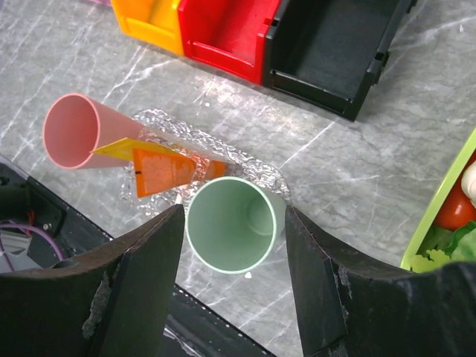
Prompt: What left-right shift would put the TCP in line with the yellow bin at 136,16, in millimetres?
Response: Left by 158 millimetres

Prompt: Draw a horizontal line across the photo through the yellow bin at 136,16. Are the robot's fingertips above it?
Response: No

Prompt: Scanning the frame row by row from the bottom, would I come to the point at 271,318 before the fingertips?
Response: Yes

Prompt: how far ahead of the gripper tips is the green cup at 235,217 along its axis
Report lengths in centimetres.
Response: Approx. 11.3 centimetres

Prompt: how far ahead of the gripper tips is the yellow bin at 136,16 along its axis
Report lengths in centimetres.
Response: Approx. 38.0 centimetres

